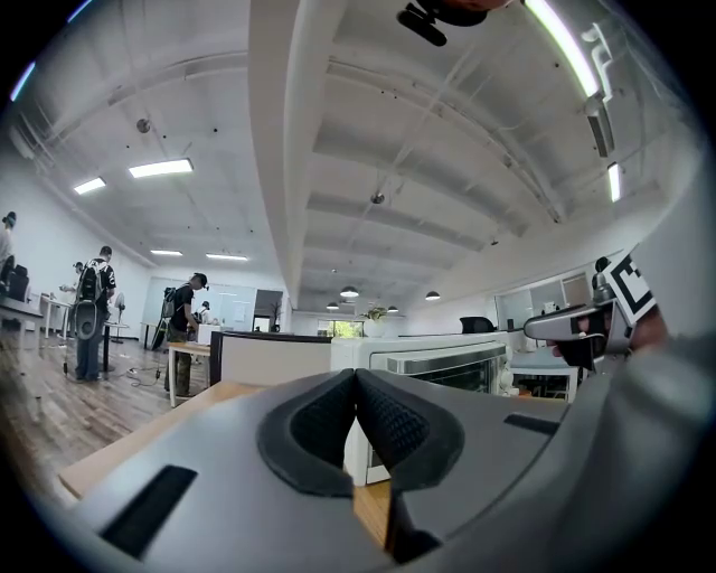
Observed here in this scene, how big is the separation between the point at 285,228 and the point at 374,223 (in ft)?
8.802

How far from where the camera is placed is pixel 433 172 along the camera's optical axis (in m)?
2.456

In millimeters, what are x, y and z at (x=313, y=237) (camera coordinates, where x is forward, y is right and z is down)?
(4523, -1109, -1381)

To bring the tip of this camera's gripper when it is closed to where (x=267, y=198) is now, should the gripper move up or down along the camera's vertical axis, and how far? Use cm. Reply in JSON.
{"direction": "up", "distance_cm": 84.1}

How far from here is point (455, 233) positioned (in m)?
4.157

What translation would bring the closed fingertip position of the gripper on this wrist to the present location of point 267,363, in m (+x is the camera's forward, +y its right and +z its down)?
(0.634, -0.433, 0.324)

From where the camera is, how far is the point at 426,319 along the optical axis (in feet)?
19.612

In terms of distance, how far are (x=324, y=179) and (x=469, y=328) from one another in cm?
321.0

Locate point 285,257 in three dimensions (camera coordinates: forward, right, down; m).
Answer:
(2.481, -1.047, -0.455)

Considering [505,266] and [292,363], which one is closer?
[292,363]

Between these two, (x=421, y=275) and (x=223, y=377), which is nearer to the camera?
(x=223, y=377)

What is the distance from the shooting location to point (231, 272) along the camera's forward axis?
4681 millimetres

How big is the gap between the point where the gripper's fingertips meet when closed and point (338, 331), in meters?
6.290

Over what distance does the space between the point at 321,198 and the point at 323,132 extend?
4.796ft

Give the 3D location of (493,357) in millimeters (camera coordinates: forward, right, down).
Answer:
(259, 274, 137)

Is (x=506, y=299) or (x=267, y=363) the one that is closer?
(x=267, y=363)

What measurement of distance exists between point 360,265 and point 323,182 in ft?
10.634

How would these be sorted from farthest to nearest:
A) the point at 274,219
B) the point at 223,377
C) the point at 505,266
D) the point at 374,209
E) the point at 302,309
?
1. the point at 302,309
2. the point at 505,266
3. the point at 374,209
4. the point at 274,219
5. the point at 223,377

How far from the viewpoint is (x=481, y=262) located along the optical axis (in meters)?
4.807

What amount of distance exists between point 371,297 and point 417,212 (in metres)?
4.285

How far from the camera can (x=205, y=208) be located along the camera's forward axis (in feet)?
9.893

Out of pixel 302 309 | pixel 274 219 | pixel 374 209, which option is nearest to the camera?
pixel 274 219

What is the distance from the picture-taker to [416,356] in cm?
23.1

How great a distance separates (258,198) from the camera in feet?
10.065

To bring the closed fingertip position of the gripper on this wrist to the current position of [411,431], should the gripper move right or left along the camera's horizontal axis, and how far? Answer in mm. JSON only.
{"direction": "right", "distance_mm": 17}

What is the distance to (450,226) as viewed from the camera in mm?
3918

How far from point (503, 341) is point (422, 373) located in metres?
0.299
